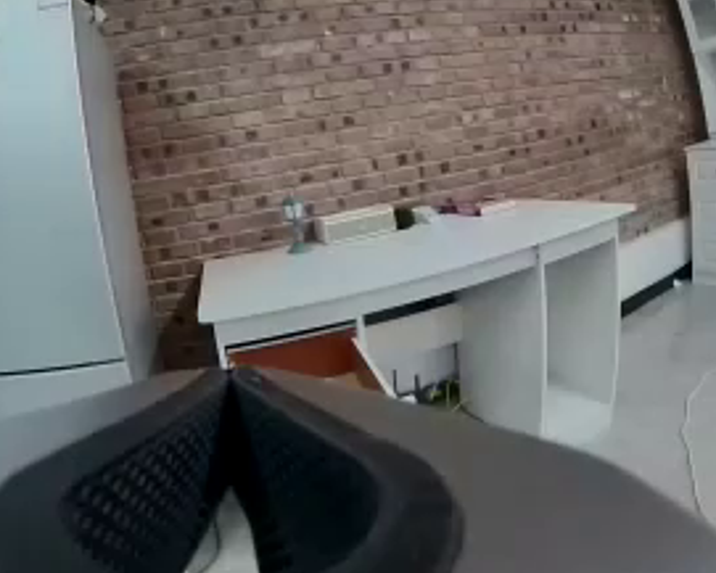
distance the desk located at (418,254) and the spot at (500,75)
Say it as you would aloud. Forty-one inches.
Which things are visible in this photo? A white desk with an open drawer, a small lantern-shaped ornament, a brick wall, a tall pale cabinet-like unit and a dark gripper are visible.
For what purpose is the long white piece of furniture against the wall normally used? Working or writing at
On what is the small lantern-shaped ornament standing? On the white desk
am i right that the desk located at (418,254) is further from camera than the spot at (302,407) Yes.
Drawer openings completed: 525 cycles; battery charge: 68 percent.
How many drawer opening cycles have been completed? 525 cycles
